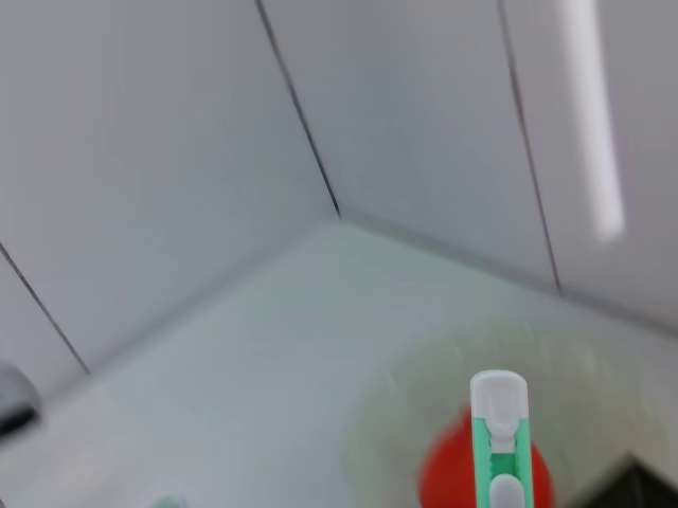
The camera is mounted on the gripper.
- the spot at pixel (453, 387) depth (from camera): 20.8 inches
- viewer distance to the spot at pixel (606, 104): 18.1 inches
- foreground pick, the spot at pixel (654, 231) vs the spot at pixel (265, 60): The spot at pixel (654, 231)
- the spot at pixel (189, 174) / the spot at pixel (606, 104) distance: 20.9 inches
